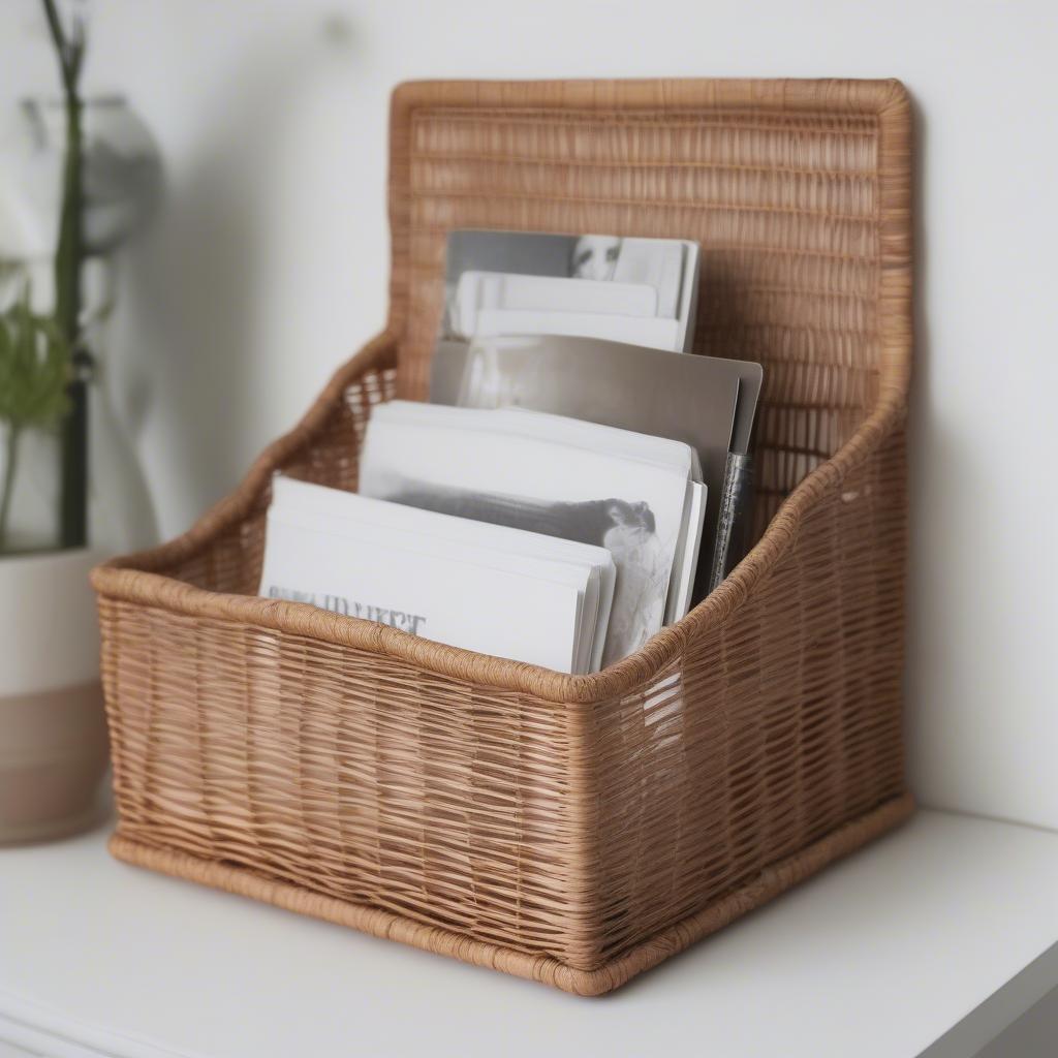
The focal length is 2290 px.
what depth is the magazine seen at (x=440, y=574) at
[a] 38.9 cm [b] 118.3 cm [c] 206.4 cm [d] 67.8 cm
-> [b]
